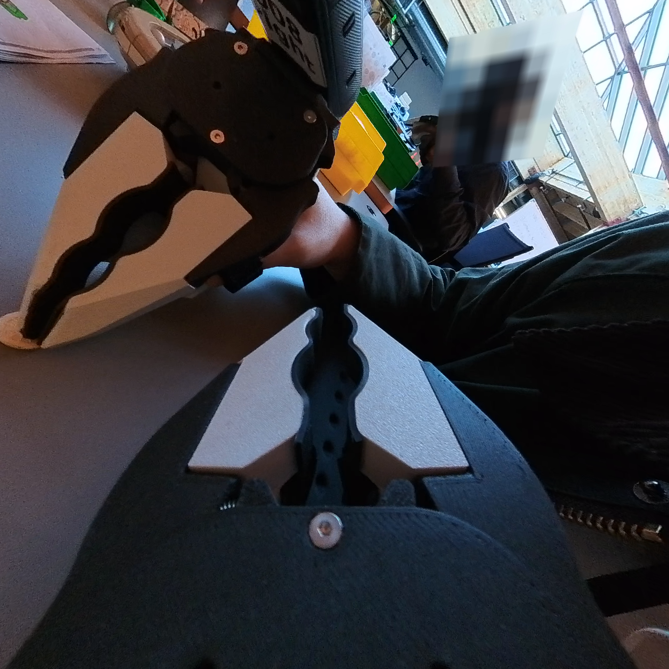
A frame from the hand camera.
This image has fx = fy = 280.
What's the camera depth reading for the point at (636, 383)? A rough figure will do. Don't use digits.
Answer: eighteen centimetres
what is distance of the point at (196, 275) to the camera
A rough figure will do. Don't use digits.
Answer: twelve centimetres
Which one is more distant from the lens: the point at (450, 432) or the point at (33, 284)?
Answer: the point at (33, 284)
